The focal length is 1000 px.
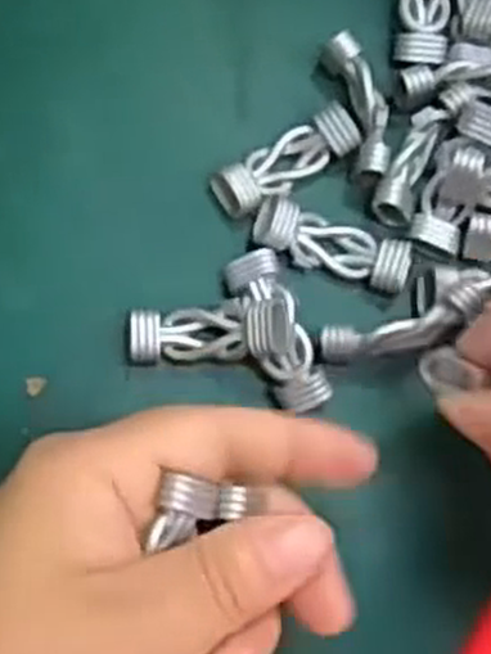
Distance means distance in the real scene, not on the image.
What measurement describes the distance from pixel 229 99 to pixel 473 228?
0.264ft

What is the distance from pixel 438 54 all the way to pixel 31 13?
12.5 centimetres

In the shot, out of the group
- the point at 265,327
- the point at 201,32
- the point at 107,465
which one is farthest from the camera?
the point at 201,32

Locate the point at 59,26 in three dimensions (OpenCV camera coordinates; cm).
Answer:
(-5.7, -9.3, 29.6)

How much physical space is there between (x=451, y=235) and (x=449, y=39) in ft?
0.20

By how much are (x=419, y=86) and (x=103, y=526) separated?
15.8 cm

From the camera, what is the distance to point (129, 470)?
22.9cm

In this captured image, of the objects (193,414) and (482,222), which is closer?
(193,414)

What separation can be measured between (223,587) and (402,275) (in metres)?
0.11

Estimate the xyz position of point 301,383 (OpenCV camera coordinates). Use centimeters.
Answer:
(1.5, 1.5, 28.0)

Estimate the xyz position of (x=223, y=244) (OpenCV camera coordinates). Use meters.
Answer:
(-0.007, -0.024, 0.291)

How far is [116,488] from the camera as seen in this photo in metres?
0.23

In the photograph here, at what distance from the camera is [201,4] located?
30.1 cm

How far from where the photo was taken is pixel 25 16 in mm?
296

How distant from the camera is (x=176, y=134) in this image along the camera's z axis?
0.967 ft

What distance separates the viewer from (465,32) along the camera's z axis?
0.30 m

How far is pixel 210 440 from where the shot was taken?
241 mm

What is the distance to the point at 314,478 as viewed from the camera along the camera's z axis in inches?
9.97

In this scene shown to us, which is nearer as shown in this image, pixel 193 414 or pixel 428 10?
pixel 193 414

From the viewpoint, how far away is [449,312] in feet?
0.90

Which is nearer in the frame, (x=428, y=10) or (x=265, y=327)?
(x=265, y=327)

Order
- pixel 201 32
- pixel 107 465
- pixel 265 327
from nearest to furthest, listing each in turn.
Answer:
1. pixel 107 465
2. pixel 265 327
3. pixel 201 32
